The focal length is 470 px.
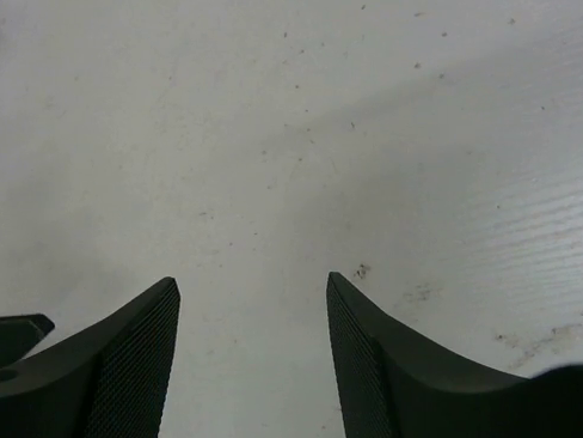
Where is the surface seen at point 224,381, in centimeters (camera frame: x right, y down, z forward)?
(-3.8, 9.2, 26.4)

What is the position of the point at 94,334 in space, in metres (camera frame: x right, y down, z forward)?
(-0.041, 0.024, 0.096)

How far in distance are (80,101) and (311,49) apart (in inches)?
9.38

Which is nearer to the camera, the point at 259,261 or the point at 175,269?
the point at 259,261

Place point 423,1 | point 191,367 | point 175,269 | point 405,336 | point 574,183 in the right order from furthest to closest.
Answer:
1. point 175,269
2. point 191,367
3. point 423,1
4. point 574,183
5. point 405,336

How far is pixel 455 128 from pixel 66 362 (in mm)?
199

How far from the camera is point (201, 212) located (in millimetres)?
302

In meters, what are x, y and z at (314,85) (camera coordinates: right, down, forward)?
(0.013, -0.078, 0.276)

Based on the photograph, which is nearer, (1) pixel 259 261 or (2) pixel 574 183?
(2) pixel 574 183

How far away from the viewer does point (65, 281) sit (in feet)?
1.196

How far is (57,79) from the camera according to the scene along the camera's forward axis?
442 mm

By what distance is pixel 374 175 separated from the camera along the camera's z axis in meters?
0.243

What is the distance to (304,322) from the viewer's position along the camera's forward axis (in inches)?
9.66

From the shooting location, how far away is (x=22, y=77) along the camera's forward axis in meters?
0.487

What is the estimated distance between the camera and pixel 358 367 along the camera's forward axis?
0.323ft

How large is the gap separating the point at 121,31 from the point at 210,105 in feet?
0.491

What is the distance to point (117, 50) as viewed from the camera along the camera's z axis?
15.62 inches

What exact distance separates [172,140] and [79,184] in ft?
0.355

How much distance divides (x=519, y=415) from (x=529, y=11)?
228mm

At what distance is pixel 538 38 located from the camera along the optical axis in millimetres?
215

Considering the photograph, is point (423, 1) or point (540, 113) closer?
point (540, 113)

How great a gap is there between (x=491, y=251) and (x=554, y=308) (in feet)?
0.106

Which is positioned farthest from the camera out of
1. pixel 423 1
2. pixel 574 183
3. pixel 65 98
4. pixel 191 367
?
pixel 65 98
